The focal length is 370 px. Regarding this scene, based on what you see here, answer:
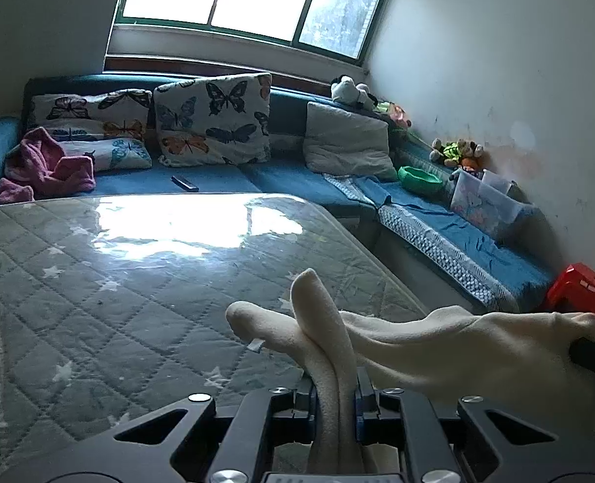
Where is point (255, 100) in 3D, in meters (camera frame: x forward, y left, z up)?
(1.785, 0.231, 0.741)

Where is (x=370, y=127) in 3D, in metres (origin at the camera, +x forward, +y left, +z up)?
(2.151, -0.440, 0.719)

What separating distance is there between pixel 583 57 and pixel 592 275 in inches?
47.26

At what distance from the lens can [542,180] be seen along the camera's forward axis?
1640mm

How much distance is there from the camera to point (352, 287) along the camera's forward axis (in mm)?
438

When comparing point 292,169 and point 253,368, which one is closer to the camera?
point 253,368

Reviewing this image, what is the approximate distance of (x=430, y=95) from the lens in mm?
2308

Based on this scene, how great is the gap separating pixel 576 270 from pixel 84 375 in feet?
5.619

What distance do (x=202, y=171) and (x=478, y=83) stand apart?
1.746 meters

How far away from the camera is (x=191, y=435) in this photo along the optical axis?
0.076 m

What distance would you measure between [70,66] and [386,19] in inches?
94.54

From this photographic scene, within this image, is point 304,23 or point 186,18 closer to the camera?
point 186,18

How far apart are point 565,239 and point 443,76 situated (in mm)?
1375

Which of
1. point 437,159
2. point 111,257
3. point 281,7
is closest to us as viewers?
point 111,257

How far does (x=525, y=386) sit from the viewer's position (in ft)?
0.605

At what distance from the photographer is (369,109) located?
89.26 inches

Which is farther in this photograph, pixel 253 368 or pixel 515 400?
pixel 253 368

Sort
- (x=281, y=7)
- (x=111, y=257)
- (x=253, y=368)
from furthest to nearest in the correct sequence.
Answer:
(x=281, y=7) > (x=111, y=257) > (x=253, y=368)

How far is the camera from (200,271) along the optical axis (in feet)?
1.289

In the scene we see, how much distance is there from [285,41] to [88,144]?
6.037 ft

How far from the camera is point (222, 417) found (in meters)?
0.090

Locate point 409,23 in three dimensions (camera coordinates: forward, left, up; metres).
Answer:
(2.383, -0.820, 1.753)

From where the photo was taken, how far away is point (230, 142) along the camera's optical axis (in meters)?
1.774
